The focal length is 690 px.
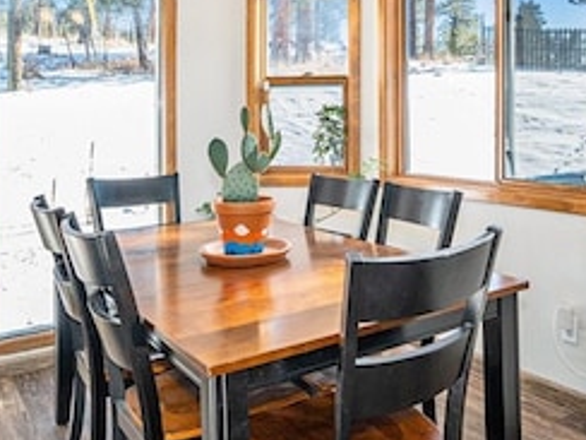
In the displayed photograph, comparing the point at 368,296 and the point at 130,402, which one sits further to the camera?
the point at 130,402

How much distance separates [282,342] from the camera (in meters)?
1.58

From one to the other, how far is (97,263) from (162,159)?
2.29 metres

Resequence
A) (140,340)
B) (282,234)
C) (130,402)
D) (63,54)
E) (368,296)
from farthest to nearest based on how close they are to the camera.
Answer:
(63,54) > (282,234) > (130,402) > (140,340) > (368,296)

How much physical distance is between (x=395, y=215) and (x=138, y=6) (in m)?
2.12

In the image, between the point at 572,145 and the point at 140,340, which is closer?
the point at 140,340

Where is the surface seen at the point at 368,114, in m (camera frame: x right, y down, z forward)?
(0.45, -0.62, 3.92)

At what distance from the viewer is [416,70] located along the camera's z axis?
3719mm

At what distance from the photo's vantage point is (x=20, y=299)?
371 cm

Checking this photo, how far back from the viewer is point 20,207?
12.1 feet

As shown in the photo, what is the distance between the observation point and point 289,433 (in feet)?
6.10

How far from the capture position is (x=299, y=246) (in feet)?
8.60

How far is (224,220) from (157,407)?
718mm

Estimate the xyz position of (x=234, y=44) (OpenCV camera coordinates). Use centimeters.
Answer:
(-34, -105, 404)

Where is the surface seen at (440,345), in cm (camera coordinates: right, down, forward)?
(35, 28, 162)

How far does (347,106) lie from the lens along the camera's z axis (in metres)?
4.01

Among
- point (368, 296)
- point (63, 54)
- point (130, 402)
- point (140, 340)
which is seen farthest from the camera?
point (63, 54)

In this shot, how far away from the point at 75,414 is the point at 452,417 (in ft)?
4.79

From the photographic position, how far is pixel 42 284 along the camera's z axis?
3.75 meters

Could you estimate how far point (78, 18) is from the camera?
368 centimetres

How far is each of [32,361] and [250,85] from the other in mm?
1831

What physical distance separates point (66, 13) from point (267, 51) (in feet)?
3.74
